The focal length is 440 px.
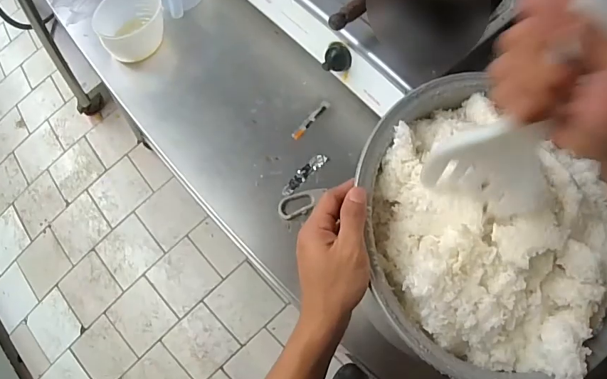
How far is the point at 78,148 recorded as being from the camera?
60.18 inches

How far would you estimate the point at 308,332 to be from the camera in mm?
363

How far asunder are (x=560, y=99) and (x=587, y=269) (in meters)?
0.226

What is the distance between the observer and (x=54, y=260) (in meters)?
1.382

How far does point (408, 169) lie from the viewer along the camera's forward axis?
423mm

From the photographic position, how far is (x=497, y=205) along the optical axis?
36.8 centimetres

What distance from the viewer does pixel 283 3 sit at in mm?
659

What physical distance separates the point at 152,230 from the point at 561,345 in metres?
1.343

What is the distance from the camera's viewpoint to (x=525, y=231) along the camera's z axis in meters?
0.352

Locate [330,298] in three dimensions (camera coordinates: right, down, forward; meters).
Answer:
(0.021, 0.090, 0.357)

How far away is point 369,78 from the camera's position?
0.632m

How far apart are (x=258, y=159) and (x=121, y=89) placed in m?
0.294

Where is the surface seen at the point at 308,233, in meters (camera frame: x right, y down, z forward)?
(0.004, 0.038, 0.383)

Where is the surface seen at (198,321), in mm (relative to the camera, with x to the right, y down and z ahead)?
(-350, 416, 1343)

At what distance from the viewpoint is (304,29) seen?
2.174 feet
